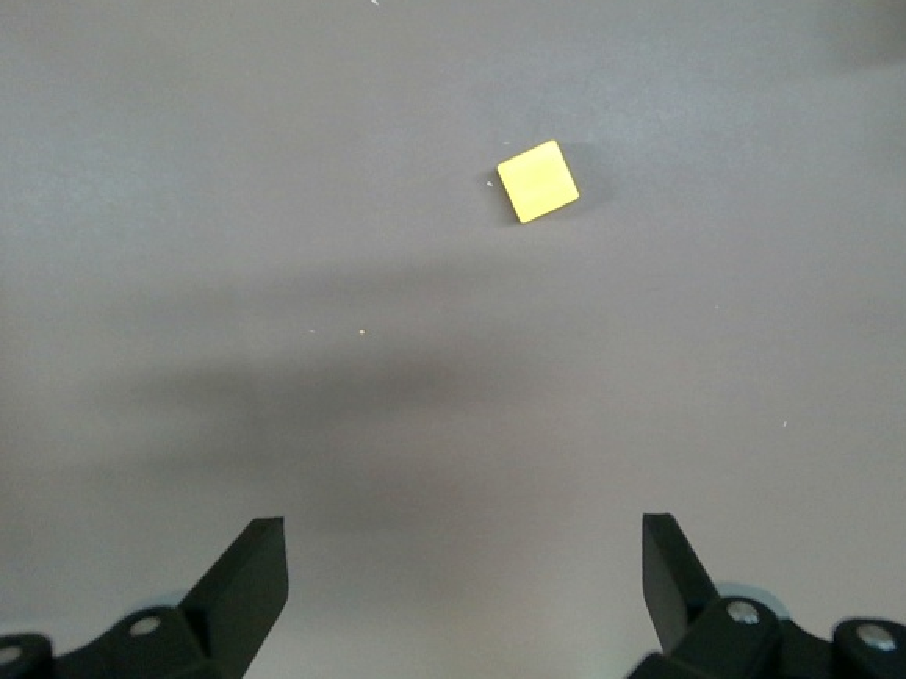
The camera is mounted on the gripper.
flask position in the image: Can't see any flask
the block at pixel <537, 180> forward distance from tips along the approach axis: 31.6 centimeters
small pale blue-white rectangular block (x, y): Not found
